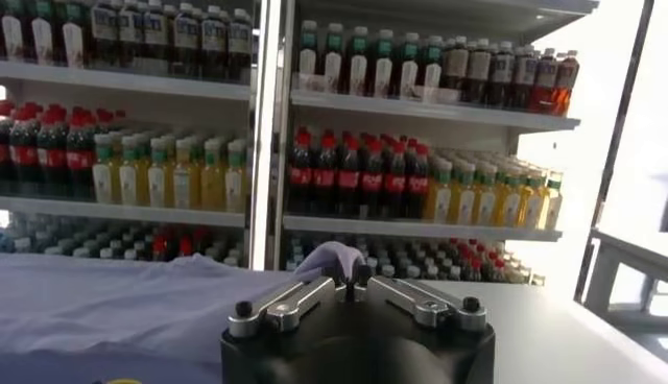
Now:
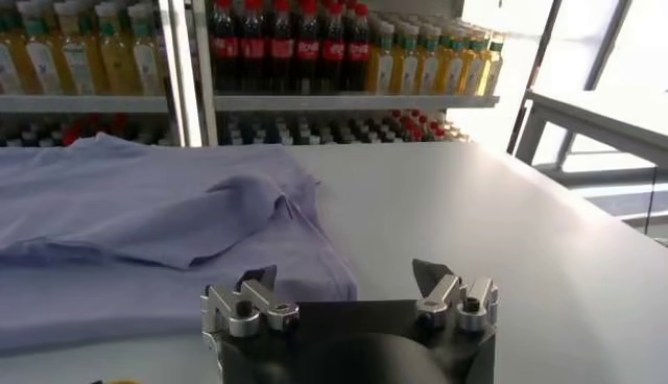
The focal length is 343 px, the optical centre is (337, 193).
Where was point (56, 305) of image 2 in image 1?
out of view
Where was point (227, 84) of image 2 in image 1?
[297, 206]
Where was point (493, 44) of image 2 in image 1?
[550, 181]
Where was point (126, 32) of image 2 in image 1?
[223, 162]
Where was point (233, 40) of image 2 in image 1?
[307, 170]
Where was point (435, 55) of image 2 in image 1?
[492, 190]
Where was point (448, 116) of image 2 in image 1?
[507, 246]
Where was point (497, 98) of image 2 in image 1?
[559, 233]
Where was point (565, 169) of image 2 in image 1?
[652, 312]
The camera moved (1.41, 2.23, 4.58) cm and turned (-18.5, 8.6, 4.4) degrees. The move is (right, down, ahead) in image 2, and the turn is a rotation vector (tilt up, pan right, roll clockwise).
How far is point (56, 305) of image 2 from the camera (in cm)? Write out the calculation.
Match in image 1: out of view, so can't triangulate
Estimated depth ≈ 21.2 cm
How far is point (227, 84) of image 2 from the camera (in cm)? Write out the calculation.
Match in image 1: (297, 206)
Lens distortion: small
With the camera's turn undone = (297, 206) rotated by (18.5, -8.6, -4.4) degrees = (237, 97)
Parallax in y = 97 − 84 = 13 px
Pixels from centre = 97 − 193 = -96 px
Depth = (focal length × move down − pixels from centre × move ahead) ÷ parallax = (343 × 2.23 − (-96) × 4.58) ÷ 13 = (764.89 − (-439.68)) ÷ 13 = 1204.57 ÷ 13 = 92.7 cm
